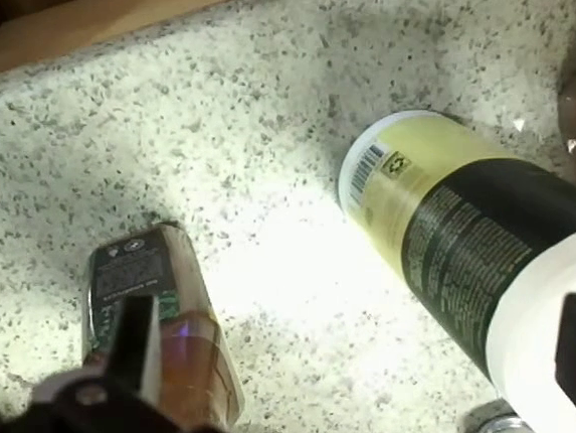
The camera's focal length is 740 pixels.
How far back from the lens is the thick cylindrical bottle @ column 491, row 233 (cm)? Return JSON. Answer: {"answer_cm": 29.5}
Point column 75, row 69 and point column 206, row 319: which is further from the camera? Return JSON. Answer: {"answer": "point column 75, row 69"}
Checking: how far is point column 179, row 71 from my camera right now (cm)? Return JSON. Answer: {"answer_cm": 39.6}
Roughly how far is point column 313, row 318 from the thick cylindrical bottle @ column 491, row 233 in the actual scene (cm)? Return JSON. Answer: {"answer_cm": 19.7}
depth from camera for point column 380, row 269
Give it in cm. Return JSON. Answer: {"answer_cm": 47.3}
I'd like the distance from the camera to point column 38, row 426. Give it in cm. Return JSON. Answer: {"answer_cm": 11.1}
